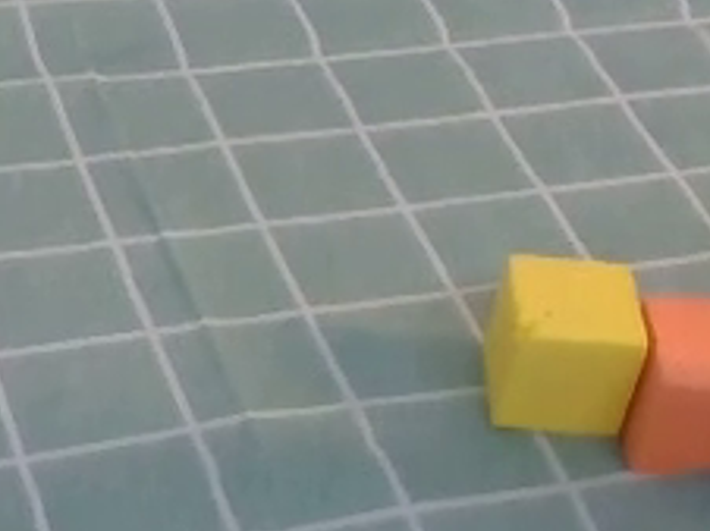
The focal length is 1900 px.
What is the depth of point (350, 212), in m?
0.60
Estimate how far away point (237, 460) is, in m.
0.52
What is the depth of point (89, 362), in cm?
53.9
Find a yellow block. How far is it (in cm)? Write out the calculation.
Location: (570, 337)
Edges: (557, 433), (576, 261)
Span in pixels = √((576 - 557)² + (433 - 261)²) = 173 px
Actual span ≈ 4.8 cm
Depth = focal length × actual span / span in pixels = 1900 × 4.8 / 173 = 52.7 cm
